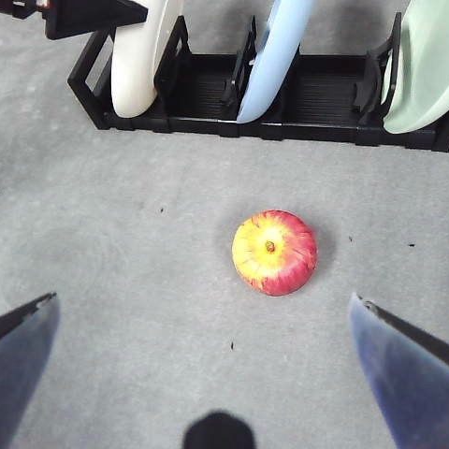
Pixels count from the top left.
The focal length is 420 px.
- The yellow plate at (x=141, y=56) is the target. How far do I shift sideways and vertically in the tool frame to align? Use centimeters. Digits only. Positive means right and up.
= [-6.5, 7.5]
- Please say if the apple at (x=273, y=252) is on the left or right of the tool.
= right
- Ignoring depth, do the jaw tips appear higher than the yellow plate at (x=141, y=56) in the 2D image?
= no
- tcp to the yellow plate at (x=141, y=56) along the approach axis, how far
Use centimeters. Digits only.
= 29.9
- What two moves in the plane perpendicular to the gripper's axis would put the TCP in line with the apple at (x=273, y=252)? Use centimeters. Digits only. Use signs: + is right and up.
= [4.9, -7.4]
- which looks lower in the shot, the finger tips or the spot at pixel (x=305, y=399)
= the spot at pixel (x=305, y=399)
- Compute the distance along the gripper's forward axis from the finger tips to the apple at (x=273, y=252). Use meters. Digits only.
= 0.197
